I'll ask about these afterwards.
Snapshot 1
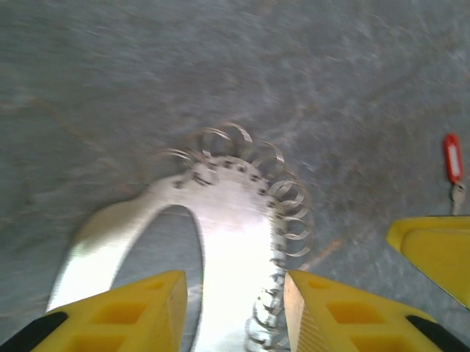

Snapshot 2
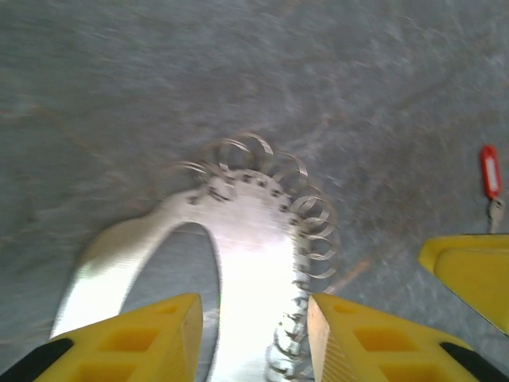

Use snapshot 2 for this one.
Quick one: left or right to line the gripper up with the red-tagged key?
right
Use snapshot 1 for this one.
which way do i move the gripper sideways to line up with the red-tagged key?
right
